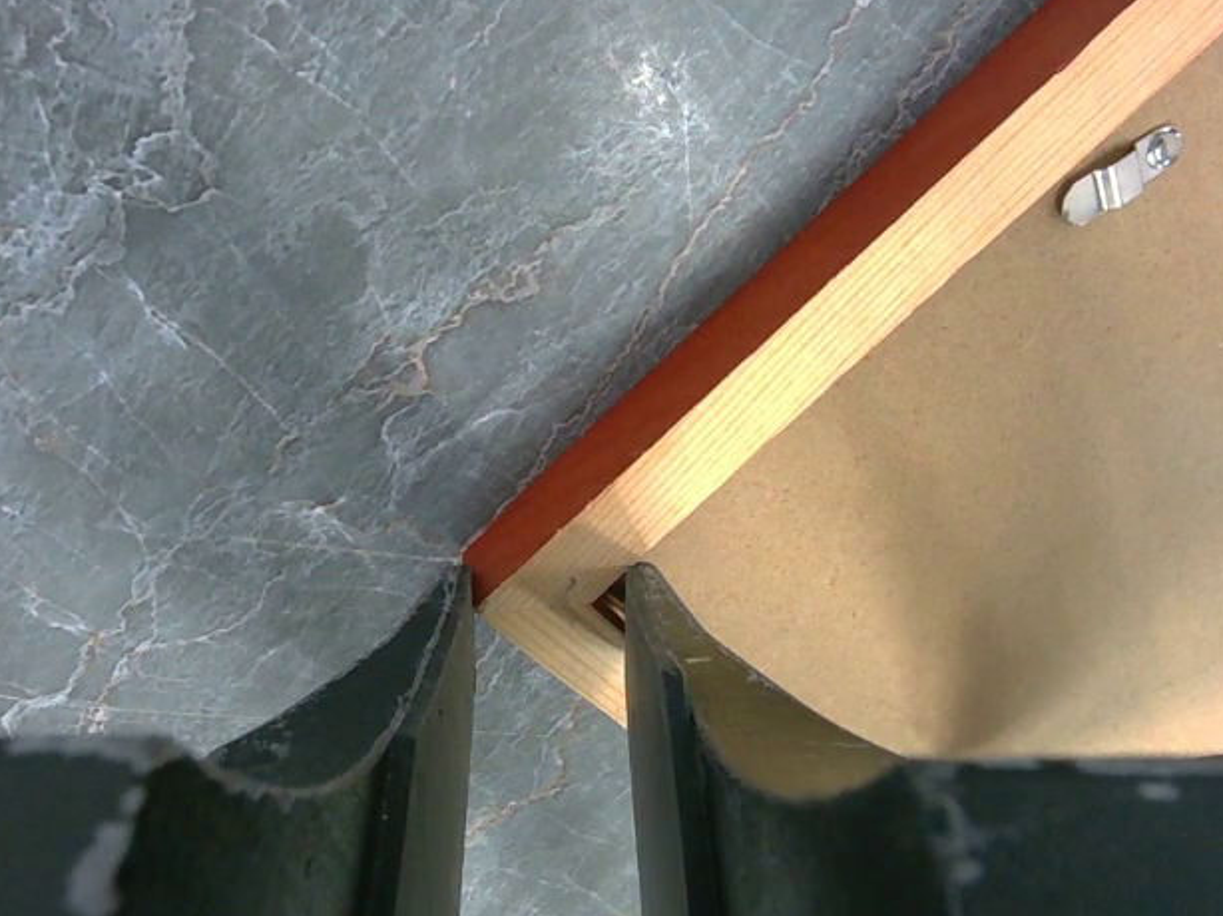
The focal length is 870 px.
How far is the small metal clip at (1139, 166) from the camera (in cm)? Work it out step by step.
True span ≈ 2.4 cm
Opposite edges: (1065, 216), (1181, 139)
Span in the image = √((1181 - 1065)² + (216 - 139)²) = 139 px
Distance = focal length · true span / span in the image = 870 · 2.4 / 139 = 15.0 cm
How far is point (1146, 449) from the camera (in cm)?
17.4
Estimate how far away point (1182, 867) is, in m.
0.031
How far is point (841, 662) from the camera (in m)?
0.176
